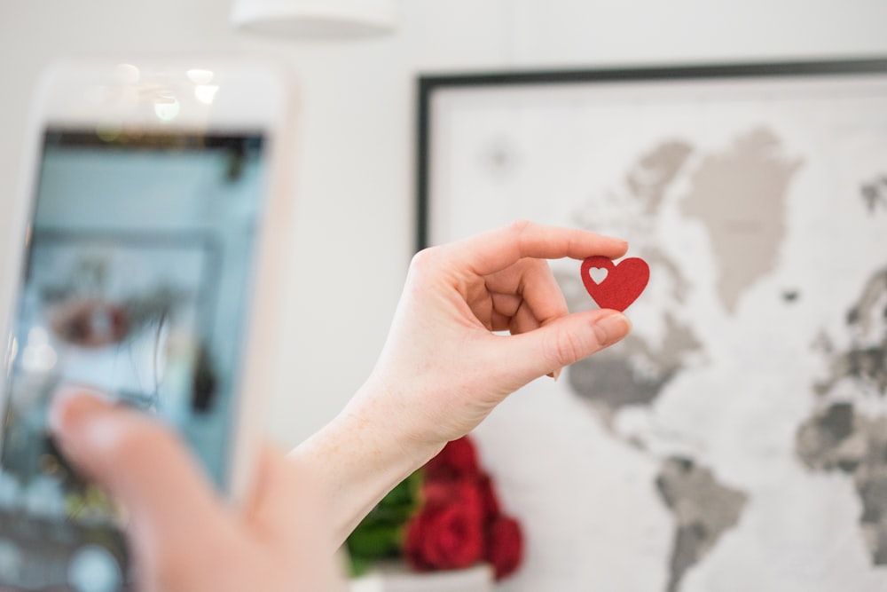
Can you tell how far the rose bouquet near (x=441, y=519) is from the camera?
4.4 ft
